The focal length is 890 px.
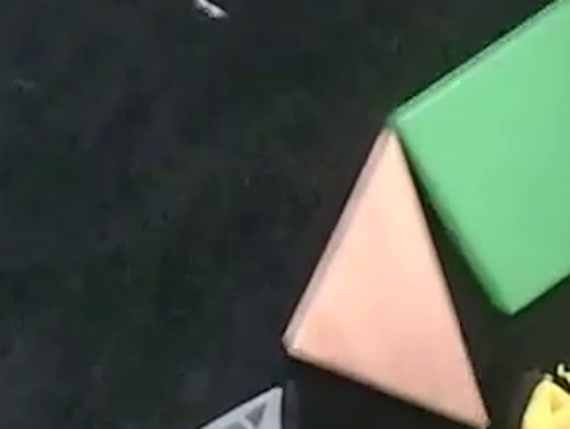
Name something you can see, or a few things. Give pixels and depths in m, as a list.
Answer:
- green square (543, 146): 0.135 m

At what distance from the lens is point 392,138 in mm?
138

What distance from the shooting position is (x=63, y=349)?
0.451ft

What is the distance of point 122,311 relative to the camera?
13.8 cm

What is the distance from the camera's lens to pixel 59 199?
0.443 feet

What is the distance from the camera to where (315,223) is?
0.461 ft

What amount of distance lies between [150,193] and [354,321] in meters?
0.04

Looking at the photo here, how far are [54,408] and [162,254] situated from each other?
0.095ft

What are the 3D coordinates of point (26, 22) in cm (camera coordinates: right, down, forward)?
(-3.6, -2.7, 13.2)

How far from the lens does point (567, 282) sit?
0.15 meters

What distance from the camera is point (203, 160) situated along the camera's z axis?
13.7cm

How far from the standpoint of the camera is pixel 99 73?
0.13 metres

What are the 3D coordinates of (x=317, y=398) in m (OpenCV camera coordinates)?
(0.005, 0.030, 0.144)

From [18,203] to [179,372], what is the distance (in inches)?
1.37
